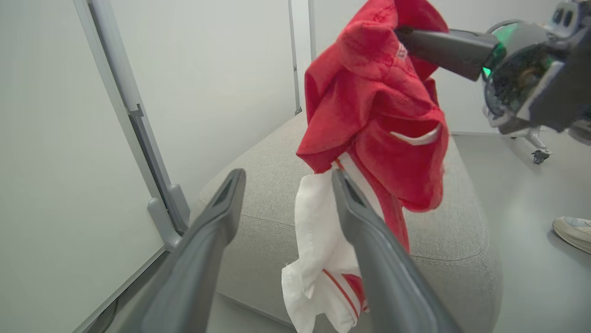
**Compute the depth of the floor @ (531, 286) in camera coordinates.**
Approximately 0.532 metres.

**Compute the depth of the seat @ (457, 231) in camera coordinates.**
Approximately 0.304 metres.

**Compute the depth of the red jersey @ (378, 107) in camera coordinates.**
Approximately 0.125 metres.

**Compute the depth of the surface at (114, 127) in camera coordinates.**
Approximately 0.543 metres.

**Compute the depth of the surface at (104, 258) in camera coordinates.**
Approximately 0.543 metres.

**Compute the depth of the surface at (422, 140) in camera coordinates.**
Approximately 0.118 metres.

